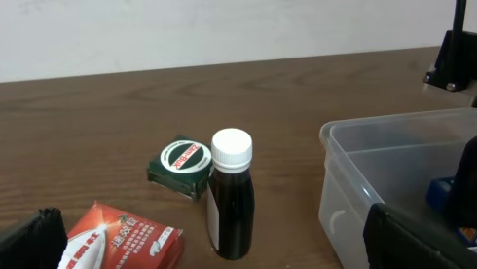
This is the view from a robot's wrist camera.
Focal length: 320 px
forward end effector travel left to the bottle: 11.4 cm.
L/R of the white cap w.r.t. gripper: Right.
jaw tip to the small green box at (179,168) distance: 24.3 cm.
lateral correction for the bottle: Right by 1.7 cm.
